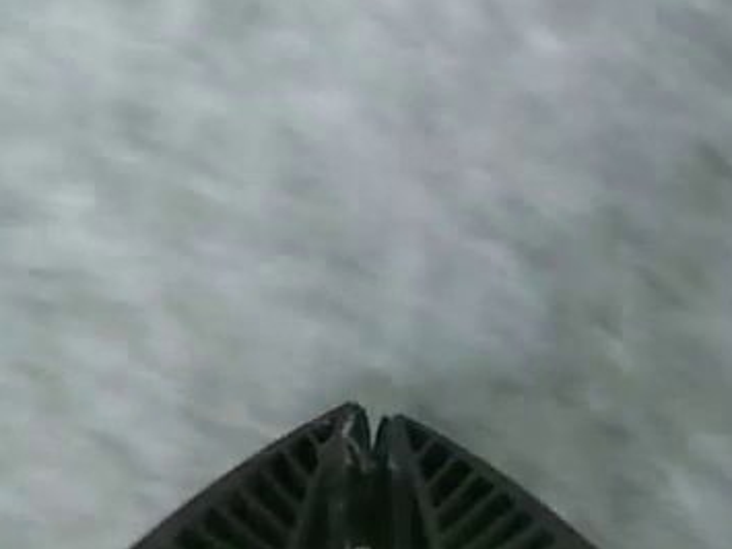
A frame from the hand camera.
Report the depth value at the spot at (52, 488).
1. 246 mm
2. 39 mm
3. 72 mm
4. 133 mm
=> 4.
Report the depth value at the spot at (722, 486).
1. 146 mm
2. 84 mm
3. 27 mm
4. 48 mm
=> 1.
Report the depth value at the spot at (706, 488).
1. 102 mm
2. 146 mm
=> 2.
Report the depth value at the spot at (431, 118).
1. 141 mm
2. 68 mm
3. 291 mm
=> 1.
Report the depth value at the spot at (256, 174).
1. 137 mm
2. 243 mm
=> 1.
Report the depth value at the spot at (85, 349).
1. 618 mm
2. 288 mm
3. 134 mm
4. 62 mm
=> 3.
